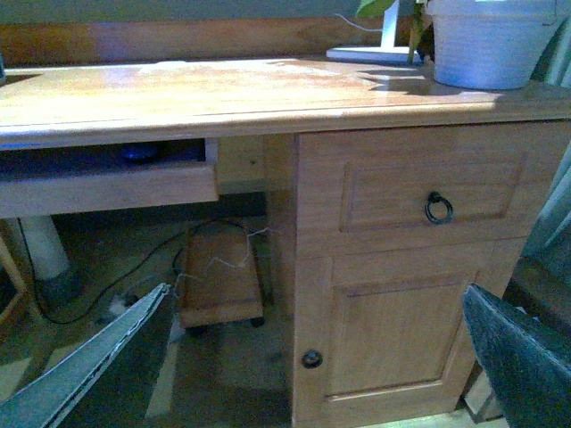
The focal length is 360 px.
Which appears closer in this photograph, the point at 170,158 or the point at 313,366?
the point at 170,158

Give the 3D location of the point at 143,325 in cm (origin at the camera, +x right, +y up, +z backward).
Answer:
(-3.3, -2.5, -8.2)

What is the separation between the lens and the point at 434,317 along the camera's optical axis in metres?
0.671

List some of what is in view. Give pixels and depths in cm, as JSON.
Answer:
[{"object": "mouse", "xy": [137, 152], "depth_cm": 42.3}, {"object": "white ribbed pot", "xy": [495, 40], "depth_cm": 49.0}, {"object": "tray", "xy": [107, 188], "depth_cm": 41.6}]

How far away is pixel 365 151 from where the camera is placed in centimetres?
46.1

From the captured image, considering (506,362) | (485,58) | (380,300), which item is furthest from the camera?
(380,300)

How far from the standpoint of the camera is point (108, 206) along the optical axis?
0.427 m

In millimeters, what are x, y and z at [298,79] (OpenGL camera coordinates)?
(22, 237, -608)

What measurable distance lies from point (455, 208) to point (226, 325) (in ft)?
2.692

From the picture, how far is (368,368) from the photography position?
2.358 feet

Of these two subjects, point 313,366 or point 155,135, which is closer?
point 155,135

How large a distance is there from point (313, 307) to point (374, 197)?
0.221m

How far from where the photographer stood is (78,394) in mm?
63

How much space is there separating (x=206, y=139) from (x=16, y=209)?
9.16 inches

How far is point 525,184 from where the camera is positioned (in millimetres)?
535

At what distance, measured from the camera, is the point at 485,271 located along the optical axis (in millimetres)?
625

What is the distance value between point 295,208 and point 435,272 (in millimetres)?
284

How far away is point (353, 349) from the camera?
2.233 feet
